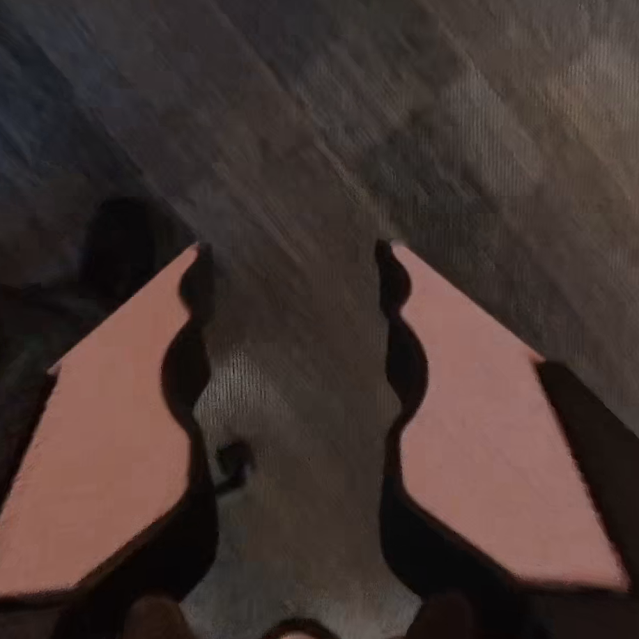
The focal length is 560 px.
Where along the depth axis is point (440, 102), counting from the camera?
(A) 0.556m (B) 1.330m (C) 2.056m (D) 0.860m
(D) 0.860m
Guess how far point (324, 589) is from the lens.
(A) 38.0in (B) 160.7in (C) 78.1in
(A) 38.0in
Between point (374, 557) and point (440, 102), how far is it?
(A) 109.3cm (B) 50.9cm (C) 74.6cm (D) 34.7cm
(C) 74.6cm
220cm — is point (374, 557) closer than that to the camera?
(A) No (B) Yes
(B) Yes
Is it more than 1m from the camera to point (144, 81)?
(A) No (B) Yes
(A) No
